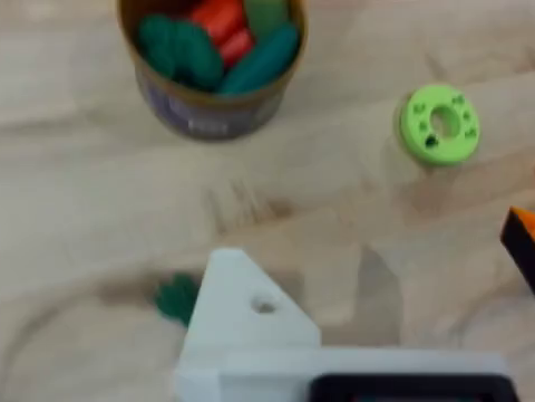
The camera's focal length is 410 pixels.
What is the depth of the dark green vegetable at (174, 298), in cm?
33.3
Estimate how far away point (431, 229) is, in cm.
42.7
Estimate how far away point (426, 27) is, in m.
0.483
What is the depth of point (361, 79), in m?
0.444
